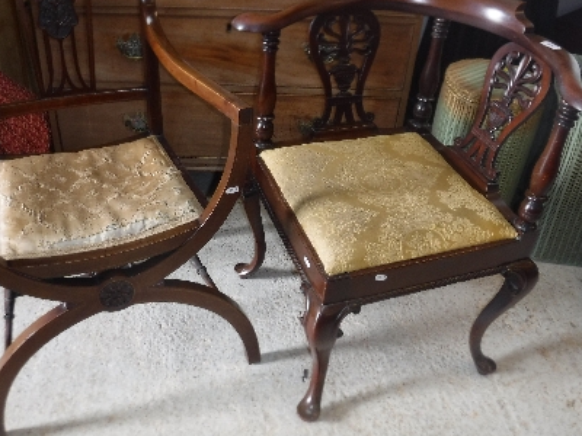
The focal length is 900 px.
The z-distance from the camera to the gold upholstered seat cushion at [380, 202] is 6.4 ft.
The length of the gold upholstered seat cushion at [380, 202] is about 1.8 ft.
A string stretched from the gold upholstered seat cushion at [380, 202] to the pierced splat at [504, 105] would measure 1.2 ft.
